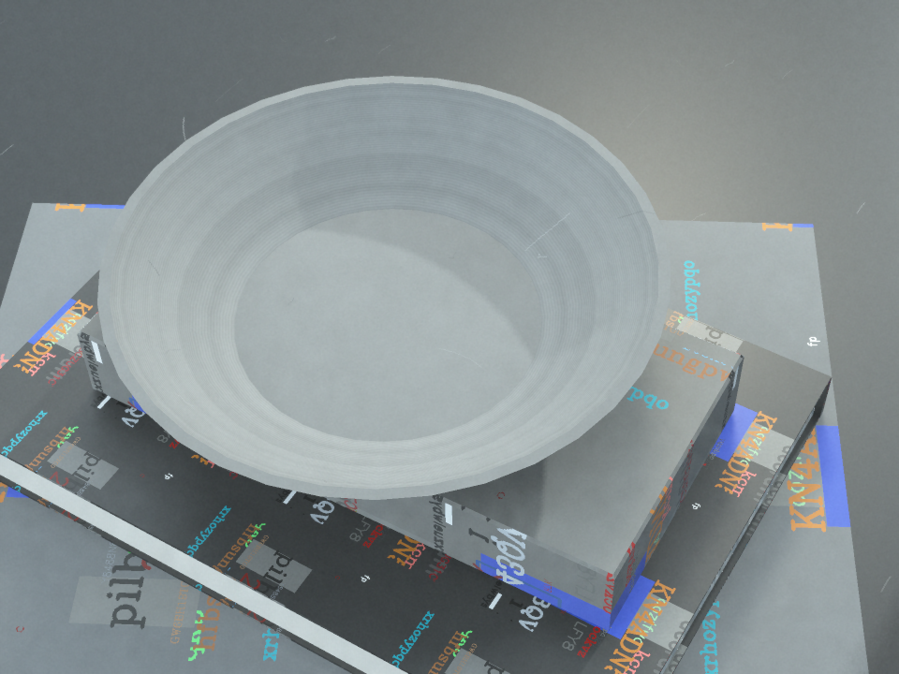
**how far away is the plate at (384, 287) from the camera in this shot
No need to be exact. Spell it out.**
forty-four centimetres

**how far away is the surface at (523, 180) from the camera in this shot
No need to be exact. Spell it out.**
forty-six centimetres

**how far away is the surface at (500, 618) from the camera in this shot
No need to be exact. Spell it out.**
forty-one centimetres

**how far away is the surface at (261, 257) from the camera in this shot
No need to be exact. Spell it out.**
forty-five centimetres

